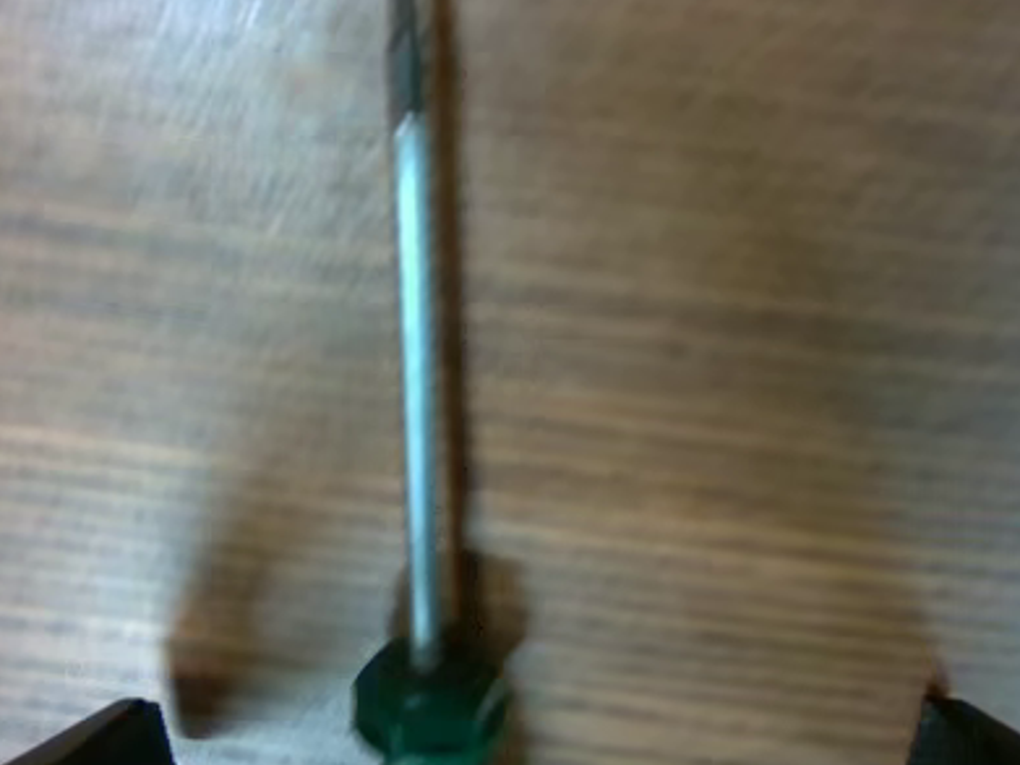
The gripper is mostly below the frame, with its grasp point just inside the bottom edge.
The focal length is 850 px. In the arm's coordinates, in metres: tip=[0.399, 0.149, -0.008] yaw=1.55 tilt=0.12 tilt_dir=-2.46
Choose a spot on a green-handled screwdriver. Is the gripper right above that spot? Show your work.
Green-handled screwdriver: pixel (431, 695)
Where the gripper would land: (544, 704)
Error right in the picture: about -0.010 m
Error up in the picture: about 0.011 m
Picture right, in the arm's axes = (cos(yaw), sin(yaw)) = (cos(1.55), sin(1.55)) = (0.021, 1.000)
Picture up, in the arm's axes = (-sin(yaw), cos(yaw)) = (-1.000, 0.021)
Move = error right * picture right + error up * picture up = -0.010 * (0.021, 1.000) + 0.011 * (-1.000, 0.021) = (-0.011, -0.010) m
Target = tip + move = (0.399, 0.149) + (-0.011, -0.010) = (0.388, 0.139) m
Length of the move = sqrt((-0.011)^2 + (-0.010)^2) = 0.015 m
Lined up (within 0.02 m)? 0.015 < 0.02, so yes
